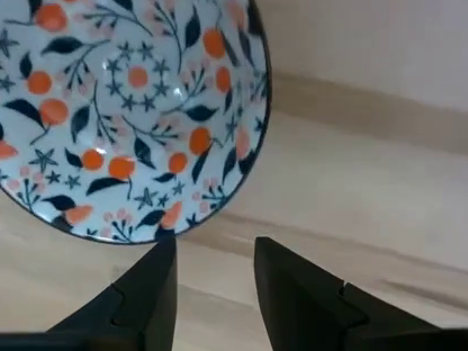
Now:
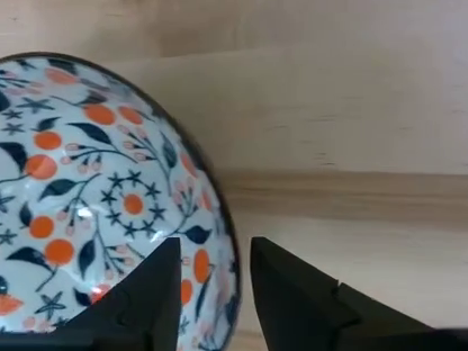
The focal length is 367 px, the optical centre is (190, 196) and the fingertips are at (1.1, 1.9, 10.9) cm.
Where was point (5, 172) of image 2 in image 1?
[16, 12]
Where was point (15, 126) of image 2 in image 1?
out of view
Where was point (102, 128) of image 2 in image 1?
out of view
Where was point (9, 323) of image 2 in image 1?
[4, 167]
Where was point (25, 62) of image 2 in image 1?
out of view
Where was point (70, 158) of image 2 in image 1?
[83, 16]
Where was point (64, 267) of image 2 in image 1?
[57, 127]
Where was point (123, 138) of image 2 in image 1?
[146, 7]
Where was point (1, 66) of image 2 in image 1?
out of view
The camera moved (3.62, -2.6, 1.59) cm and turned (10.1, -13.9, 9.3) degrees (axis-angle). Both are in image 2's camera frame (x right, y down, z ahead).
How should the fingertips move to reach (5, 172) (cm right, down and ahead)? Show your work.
In image 1: (16, 12)
Lens distortion: small
Corrected for the turn = (16, 12) rotated by (-10.1, 13.9, -9.3) degrees = (104, 117)
Shift in x = 104 − 5 = 99 px
Pixels from centre = 104 − 190 = -86 px
Depth = (focal length × move right − pixels from centre × move ahead) ÷ shift = (367 × 3.62 − (-86) × 1.59) ÷ 99 = (1328.54 − (-136.74)) ÷ 99 = 1465.28 ÷ 99 = 14.8 cm
Right of the camera = (x − centre x) × depth ÷ focal length = (5 − 190) × 14.8 ÷ 367 = -7.5 cm
Down from the camera = (y − centre y) × depth ÷ focal length = (172 − 196) × 14.8 ÷ 367 = -1.0 cm
Offset = (right, down, depth) − fingertips = (-7.5, -1.0, 14.8) − (1.1, 1.9, 10.9) = (-8.6, -2.9, 3.9) cm
Would closing now pinch that exact spot? no
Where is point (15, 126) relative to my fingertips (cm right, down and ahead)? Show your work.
In image 1: out of view, so can't triangulate
Depth ≈ 13.6 cm
Right of the camera = (x − centre x) × depth ÷ focal length = (15 − 190) × 13.6 ÷ 367 = -6.5 cm
Down from the camera = (y − centre y) × depth ÷ focal length = (126 − 196) × 13.6 ÷ 367 = -2.6 cm
Offset = (right, down, depth) − fingertips = (-6.5, -2.6, 13.6) − (1.1, 1.9, 10.9) = (-7.6, -4.5, 2.7) cm
Would closing now pinch that exact spot? no
